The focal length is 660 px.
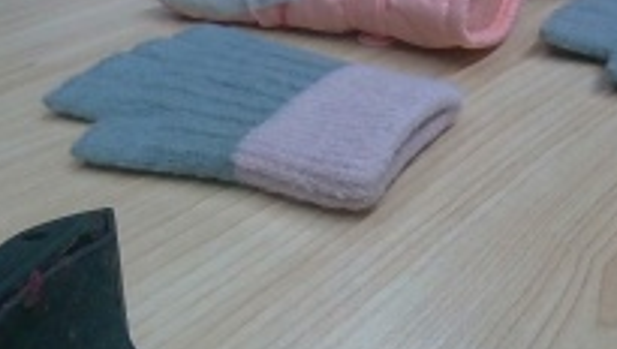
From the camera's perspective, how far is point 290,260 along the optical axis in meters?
0.20

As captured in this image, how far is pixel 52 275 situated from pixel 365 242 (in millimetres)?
132

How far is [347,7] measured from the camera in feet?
1.02

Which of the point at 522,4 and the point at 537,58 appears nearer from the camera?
the point at 537,58

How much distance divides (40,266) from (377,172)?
14.3cm

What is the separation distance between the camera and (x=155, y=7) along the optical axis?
1.278 feet

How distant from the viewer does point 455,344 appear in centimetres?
16.3

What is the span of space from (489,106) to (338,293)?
123 mm

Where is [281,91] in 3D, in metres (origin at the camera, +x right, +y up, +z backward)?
(-0.010, 0.032, -0.258)

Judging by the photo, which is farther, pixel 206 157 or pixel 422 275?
pixel 206 157

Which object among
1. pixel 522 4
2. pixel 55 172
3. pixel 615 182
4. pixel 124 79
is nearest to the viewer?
pixel 615 182

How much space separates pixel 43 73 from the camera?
32.2 cm

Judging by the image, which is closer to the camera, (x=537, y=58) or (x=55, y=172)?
(x=55, y=172)

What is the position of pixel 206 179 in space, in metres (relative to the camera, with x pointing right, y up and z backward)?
(-0.035, -0.002, -0.236)

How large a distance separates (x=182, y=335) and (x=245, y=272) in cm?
2.8

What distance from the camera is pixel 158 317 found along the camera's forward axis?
0.18m

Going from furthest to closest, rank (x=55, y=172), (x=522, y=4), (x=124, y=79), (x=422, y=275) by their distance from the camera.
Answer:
(x=522, y=4), (x=124, y=79), (x=55, y=172), (x=422, y=275)

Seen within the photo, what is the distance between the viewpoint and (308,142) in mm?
224

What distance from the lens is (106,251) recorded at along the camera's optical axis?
91mm

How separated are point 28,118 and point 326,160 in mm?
141

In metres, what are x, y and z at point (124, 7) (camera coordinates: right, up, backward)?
(-0.103, 0.095, -0.392)

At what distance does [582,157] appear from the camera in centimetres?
23.1
